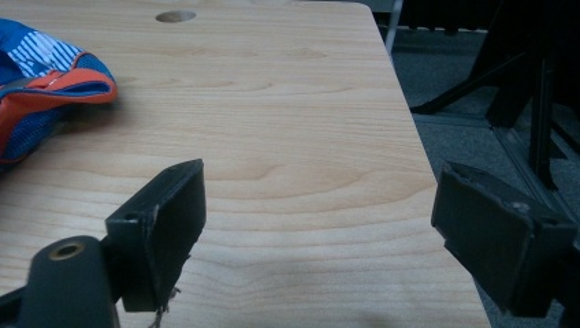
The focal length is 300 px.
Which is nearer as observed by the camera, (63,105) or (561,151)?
(63,105)

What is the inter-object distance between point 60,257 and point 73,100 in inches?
6.15

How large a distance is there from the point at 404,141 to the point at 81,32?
36.5 cm

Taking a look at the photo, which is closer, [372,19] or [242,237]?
[242,237]

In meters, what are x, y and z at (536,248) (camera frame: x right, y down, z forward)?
(0.052, 0.018, 0.062)

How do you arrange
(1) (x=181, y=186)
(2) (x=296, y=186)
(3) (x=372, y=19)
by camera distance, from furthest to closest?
(3) (x=372, y=19)
(2) (x=296, y=186)
(1) (x=181, y=186)

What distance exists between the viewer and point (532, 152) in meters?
1.005

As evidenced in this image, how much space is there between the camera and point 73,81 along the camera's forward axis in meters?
0.182

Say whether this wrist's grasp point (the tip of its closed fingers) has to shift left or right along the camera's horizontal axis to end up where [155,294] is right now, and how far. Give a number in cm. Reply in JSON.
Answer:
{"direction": "left", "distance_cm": 3.9}

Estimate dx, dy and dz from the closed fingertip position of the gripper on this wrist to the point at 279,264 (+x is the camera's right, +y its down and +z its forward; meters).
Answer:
(-0.013, 0.038, 0.019)

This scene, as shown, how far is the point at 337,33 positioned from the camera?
33.4 cm

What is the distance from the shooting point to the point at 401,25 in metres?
1.926

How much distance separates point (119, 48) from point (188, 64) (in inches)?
3.42

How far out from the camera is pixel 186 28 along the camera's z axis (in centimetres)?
34.4

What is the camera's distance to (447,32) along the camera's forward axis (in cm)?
192.4

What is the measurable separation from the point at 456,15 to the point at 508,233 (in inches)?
87.99

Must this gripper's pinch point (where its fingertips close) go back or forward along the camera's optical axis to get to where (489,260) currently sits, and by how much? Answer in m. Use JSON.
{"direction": "back", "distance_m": 0.039}

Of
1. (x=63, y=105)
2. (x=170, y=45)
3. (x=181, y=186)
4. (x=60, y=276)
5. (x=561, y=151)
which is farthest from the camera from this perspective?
(x=561, y=151)

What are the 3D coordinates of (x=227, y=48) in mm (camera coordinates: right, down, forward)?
(-63, -118, 303)

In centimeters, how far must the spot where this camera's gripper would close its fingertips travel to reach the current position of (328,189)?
5.4

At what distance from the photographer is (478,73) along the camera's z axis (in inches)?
45.30

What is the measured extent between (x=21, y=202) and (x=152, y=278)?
14.2 centimetres

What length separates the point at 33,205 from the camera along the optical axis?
6.05 inches

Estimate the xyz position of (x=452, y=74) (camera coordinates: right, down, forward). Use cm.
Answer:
(83.8, -46.0, 152.3)

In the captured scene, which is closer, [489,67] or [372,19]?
[372,19]

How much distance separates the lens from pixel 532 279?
0.212 feet

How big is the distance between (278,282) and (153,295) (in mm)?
68
